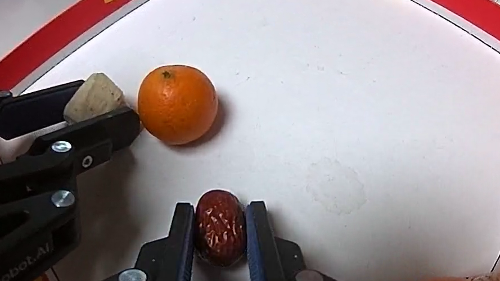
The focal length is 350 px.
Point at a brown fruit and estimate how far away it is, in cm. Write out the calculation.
Pixel: (219, 214)
Opposite edges: (220, 190), (220, 266)
Size in the image = 266 - 190 = 76 px
Actual size: about 2.6 cm
Depth = focal length * actual size / size in the image = 350 * 2.6 / 76 = 12.0 cm
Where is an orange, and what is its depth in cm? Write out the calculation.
Pixel: (175, 100)
Opposite edges: (137, 105), (217, 105)
Size in the image = 217 - 137 = 80 px
Actual size: about 3.1 cm
Depth = focal length * actual size / size in the image = 350 * 3.1 / 80 = 13.6 cm
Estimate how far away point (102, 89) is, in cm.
14.5
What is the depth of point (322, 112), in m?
0.14
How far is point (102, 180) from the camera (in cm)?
14.5
